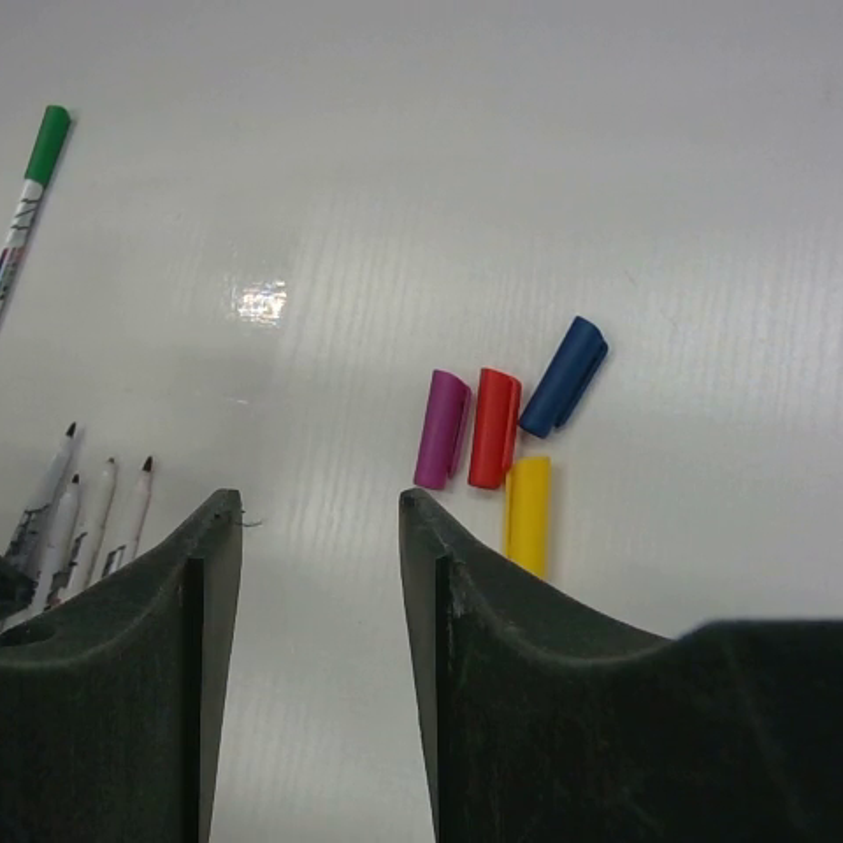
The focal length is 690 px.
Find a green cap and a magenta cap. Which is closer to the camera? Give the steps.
Green cap: pixel (48, 146), depth: about 35.4 cm
Magenta cap: pixel (441, 429), depth: about 24.1 cm
Compare the depths: 24.1 < 35.4
Closer: magenta cap
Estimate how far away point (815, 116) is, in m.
0.221
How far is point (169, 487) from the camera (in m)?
0.290
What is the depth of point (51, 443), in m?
0.320
